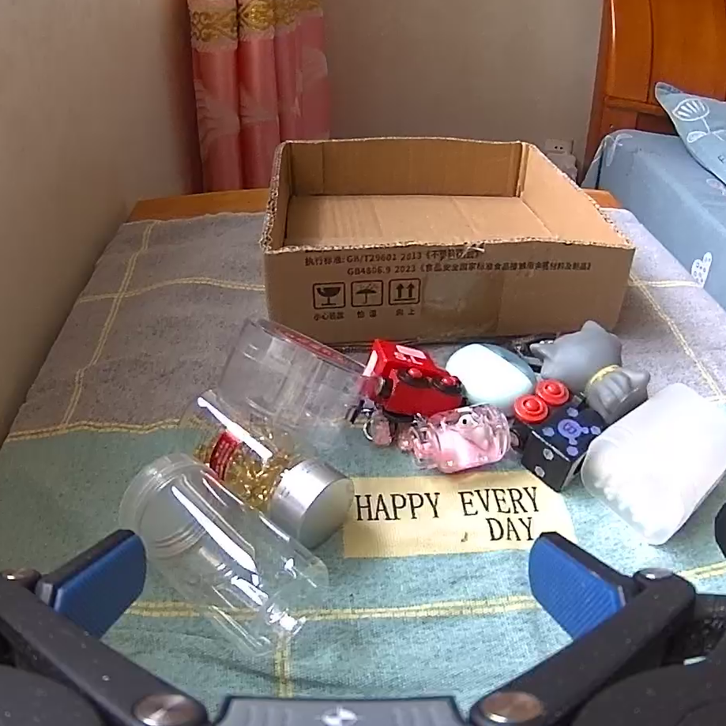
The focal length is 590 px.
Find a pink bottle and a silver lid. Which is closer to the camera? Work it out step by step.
Pink bottle: pixel (457, 440), depth ≈ 30.6 cm
Silver lid: pixel (299, 491), depth ≈ 26.1 cm
Compare the depths: 26.1 < 30.6
Answer: silver lid
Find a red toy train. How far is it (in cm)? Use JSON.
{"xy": [409, 381], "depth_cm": 31.8}
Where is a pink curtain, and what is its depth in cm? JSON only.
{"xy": [259, 25], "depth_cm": 70.2}
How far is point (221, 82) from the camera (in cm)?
74.9
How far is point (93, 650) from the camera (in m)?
0.07
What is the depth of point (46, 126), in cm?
40.5
